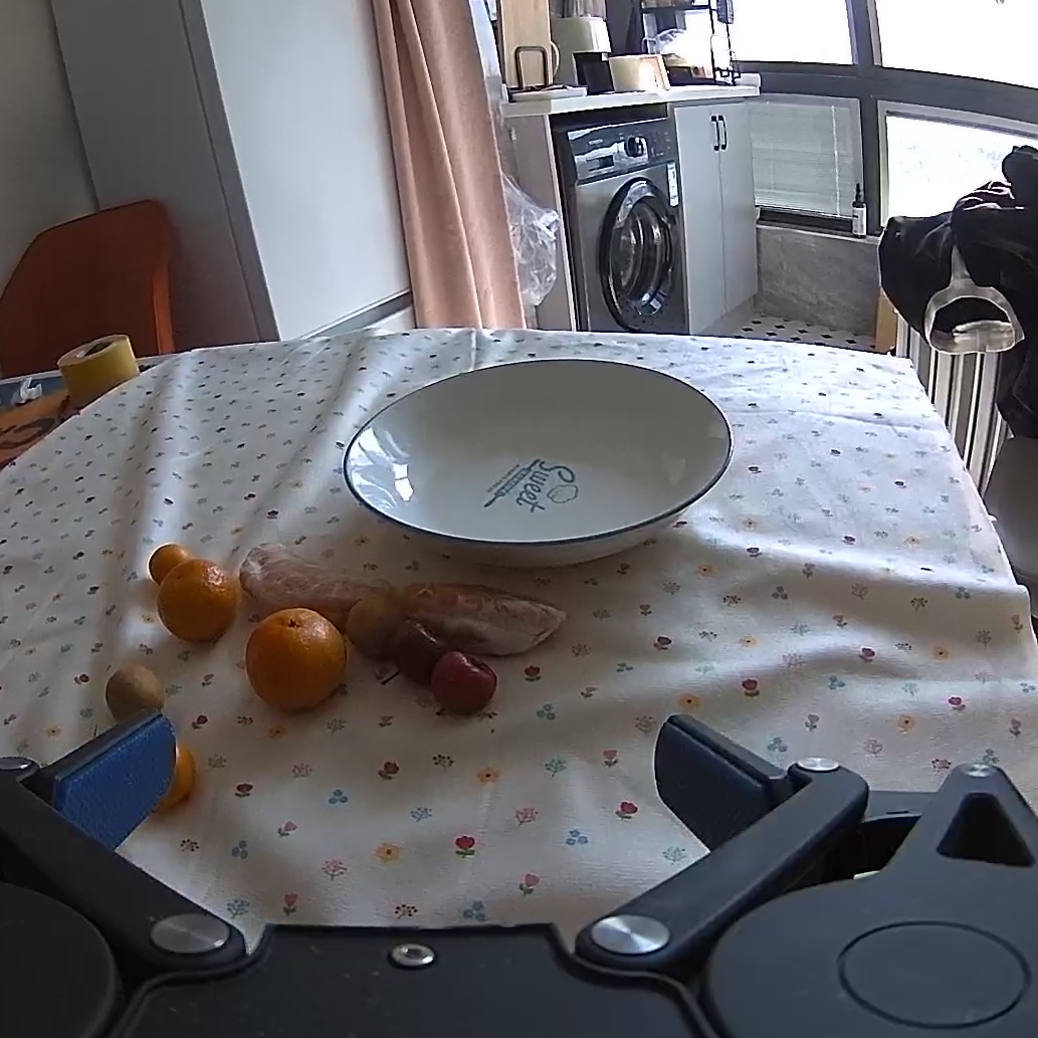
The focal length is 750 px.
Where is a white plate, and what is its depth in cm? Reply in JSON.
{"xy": [538, 461], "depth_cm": 43.8}
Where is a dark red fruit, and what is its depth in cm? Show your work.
Location: (465, 683)
Edges: (433, 671), (491, 699)
Apparent size = √((491 − 433)² + (699 − 671)²) = 64 px
Actual size ≈ 2.5 cm
Distance from the camera = focal length × actual size / apparent size = 750 × 2.5 / 64 = 29.3 cm
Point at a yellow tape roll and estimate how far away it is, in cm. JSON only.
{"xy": [108, 362], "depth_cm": 70.2}
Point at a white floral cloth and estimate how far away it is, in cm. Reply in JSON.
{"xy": [833, 602], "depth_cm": 29.6}
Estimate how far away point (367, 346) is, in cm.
64.6
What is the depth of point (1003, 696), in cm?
22.7
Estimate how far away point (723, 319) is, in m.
2.422
